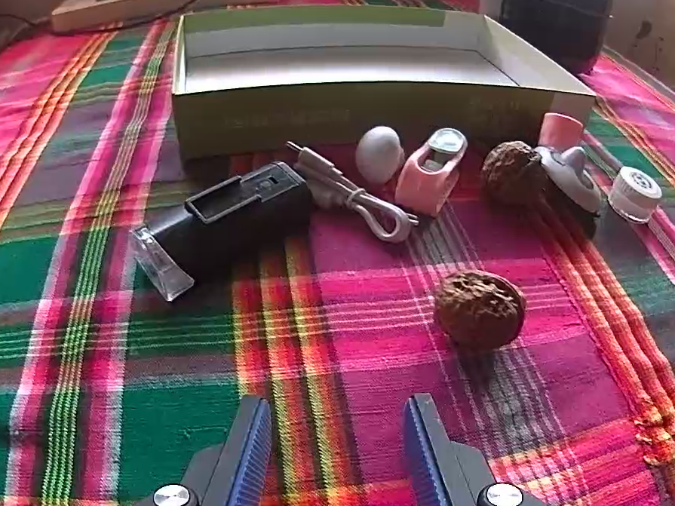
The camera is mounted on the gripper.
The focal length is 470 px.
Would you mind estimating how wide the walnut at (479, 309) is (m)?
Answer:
about 0.028 m
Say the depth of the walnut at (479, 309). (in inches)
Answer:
about 5.2 in
